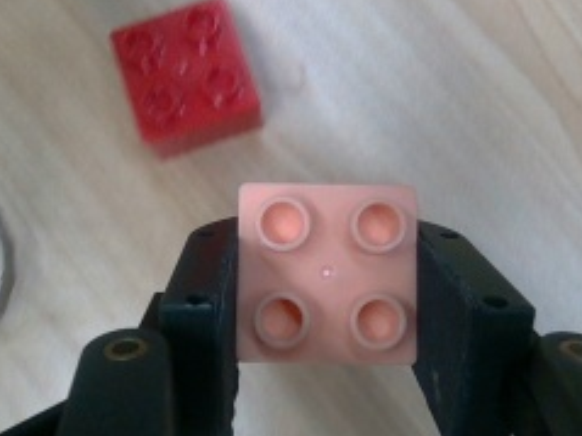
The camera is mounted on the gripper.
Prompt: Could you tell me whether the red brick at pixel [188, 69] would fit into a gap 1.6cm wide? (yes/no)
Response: no

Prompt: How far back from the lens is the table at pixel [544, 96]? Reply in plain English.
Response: 14.9cm from the camera.

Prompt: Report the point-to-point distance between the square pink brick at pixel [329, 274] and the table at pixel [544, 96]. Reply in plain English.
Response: approx 9.4cm

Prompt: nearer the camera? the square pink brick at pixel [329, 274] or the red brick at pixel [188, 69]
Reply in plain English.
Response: The square pink brick, it seems.

